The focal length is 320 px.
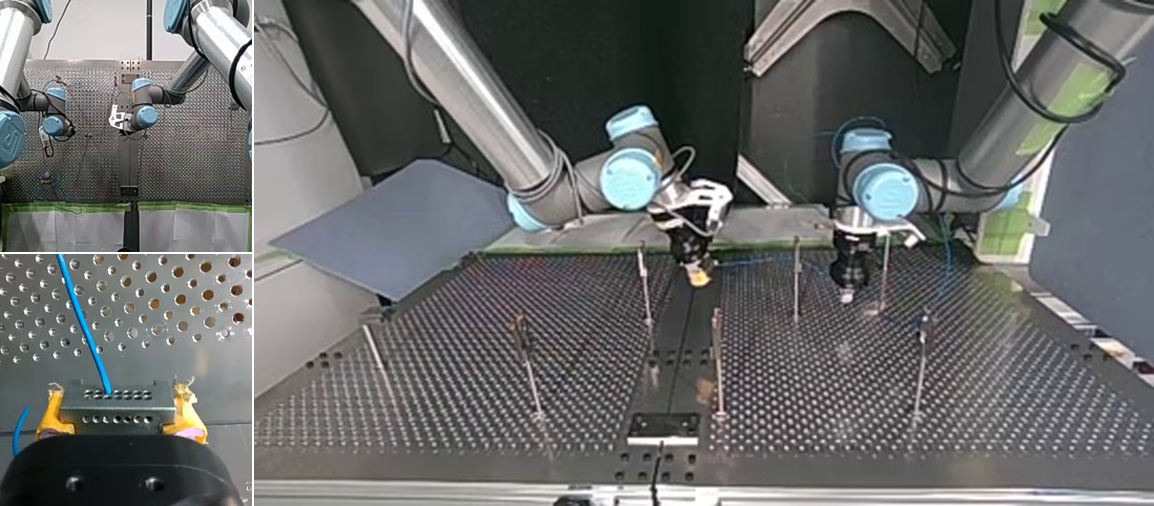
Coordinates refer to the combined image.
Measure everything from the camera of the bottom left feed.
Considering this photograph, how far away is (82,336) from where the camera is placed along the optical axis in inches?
10.99

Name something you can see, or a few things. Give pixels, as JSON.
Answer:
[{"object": "grey connector", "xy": [115, 404]}, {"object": "blue cable", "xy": [82, 321]}]

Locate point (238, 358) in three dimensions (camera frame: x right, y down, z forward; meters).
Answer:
(0.089, -0.017, 0.253)

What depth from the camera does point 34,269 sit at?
278mm

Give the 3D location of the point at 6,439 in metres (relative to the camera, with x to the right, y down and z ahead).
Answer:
(-0.119, 0.059, 0.313)

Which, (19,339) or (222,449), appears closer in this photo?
(222,449)

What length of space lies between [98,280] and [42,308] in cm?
5.7

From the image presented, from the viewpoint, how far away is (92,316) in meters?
0.274

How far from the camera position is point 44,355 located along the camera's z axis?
29.0cm

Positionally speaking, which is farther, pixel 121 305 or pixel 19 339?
pixel 19 339

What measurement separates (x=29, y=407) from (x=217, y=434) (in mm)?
174

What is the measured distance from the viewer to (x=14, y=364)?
0.978 feet

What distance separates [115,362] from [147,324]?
4.2 cm

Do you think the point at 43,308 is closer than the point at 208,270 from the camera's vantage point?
No

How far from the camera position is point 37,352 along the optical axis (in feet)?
0.954

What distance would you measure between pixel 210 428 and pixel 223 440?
15 millimetres

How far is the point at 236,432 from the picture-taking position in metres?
0.262

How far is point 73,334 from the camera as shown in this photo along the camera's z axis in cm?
28.0
